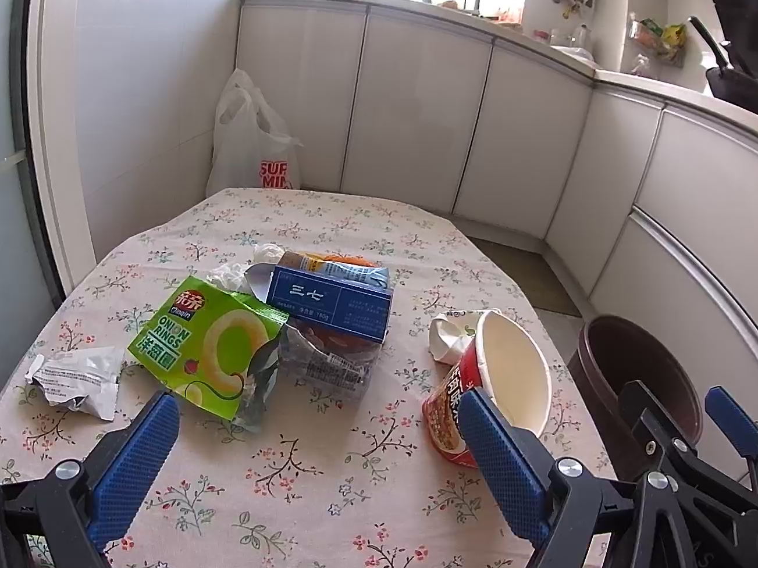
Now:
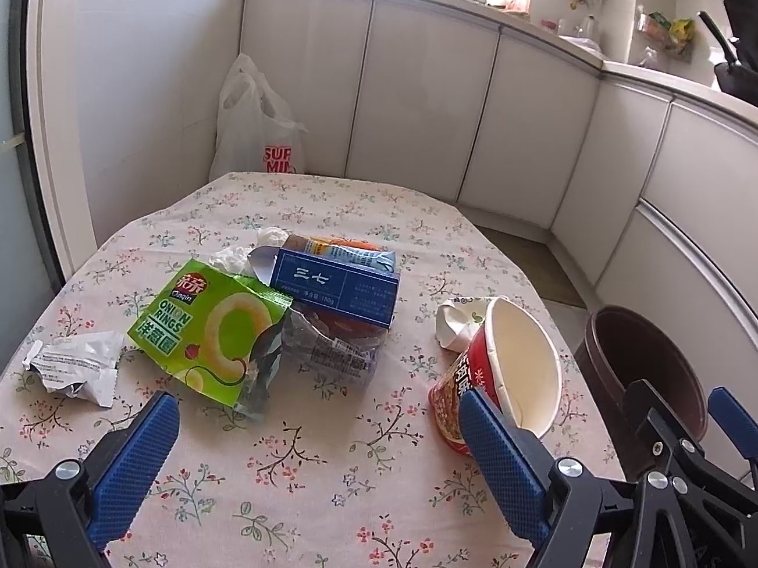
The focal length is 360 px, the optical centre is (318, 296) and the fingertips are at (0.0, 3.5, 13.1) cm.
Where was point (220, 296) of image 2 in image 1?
[218, 312]
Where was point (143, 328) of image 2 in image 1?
[143, 344]
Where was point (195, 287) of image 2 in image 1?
[193, 304]
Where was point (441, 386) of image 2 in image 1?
[434, 399]
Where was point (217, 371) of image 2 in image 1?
[216, 386]
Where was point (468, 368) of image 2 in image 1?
[460, 381]
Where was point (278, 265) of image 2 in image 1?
[274, 282]
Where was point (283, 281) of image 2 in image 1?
[278, 298]
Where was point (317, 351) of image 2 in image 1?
[313, 366]
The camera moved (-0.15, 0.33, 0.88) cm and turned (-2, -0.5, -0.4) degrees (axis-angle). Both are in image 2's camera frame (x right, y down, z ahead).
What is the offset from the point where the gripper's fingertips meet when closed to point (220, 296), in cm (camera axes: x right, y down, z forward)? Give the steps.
Same point in image 1: (218, 312)
Lens distortion: small
Without the rotation = (218, 312) rotated by (2, 0.5, 0.4) degrees = (221, 299)
Disparity in y = 299 − 296 = 3 px, too small to triangulate
Depth ≈ 28.8 cm
Right of the camera ≈ -8.1 cm
Down from the camera ≈ 0.0 cm
From the fingertips = (right, down, depth) − fingertips = (-8.1, 0.0, 28.8) − (0.0, 3.5, 13.1) = (-8.1, -3.5, 15.7) cm
Would closing now pinch that exact spot? no
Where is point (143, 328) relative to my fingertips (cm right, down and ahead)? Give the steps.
Same point in image 1: (143, 344)
Lens distortion: too large to triangulate
Depth ≈ 28.9 cm
Right of the camera ≈ -15.4 cm
Down from the camera ≈ 2.8 cm
From the fingertips = (right, down, depth) − fingertips = (-15.4, 2.8, 28.9) − (0.0, 3.5, 13.1) = (-15.4, -0.7, 15.8) cm
Would closing now pinch that exact spot? no
